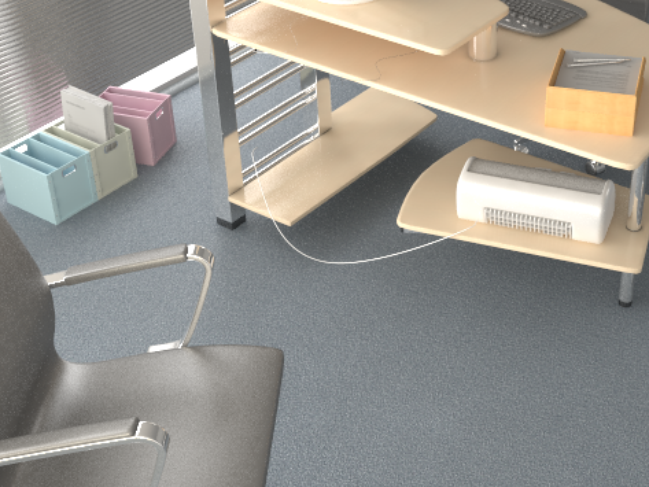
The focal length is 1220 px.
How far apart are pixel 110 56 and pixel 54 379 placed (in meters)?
2.19

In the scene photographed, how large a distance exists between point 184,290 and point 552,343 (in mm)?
1144

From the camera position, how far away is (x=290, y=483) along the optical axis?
10.2 feet

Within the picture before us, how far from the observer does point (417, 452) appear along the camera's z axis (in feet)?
10.4

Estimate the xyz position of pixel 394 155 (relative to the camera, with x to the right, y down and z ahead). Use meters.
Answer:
(0.25, -0.32, 4.41)

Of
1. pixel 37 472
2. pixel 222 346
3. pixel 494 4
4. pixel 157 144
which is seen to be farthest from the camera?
pixel 157 144

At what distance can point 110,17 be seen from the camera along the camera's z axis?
460 cm

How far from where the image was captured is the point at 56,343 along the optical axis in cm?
364

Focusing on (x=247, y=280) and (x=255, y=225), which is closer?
(x=247, y=280)

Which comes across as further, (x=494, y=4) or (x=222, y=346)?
(x=494, y=4)

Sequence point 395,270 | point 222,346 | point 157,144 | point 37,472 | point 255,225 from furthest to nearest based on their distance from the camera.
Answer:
1. point 157,144
2. point 255,225
3. point 395,270
4. point 222,346
5. point 37,472

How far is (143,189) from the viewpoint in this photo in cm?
430

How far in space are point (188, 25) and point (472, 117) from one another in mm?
2091

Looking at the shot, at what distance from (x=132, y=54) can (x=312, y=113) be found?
0.90m

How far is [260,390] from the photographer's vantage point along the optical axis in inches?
103

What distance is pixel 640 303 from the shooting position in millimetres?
3631

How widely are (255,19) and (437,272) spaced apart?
0.96 m

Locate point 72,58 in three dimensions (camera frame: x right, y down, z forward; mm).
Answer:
(-913, -675, 4520)

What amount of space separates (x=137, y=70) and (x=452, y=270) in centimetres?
167

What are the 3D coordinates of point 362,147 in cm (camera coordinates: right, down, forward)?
(13, -33, 420)

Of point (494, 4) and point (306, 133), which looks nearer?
point (494, 4)

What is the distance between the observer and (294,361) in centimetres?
351

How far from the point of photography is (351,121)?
4352mm
